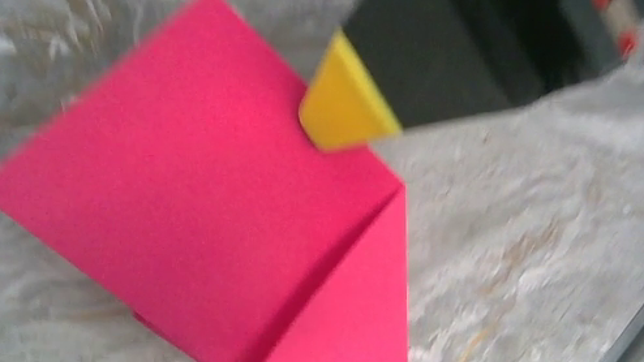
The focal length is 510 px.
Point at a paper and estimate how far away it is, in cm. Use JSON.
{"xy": [253, 244], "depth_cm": 17.2}
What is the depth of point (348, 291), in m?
0.182
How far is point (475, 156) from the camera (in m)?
0.295
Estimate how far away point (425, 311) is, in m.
0.257
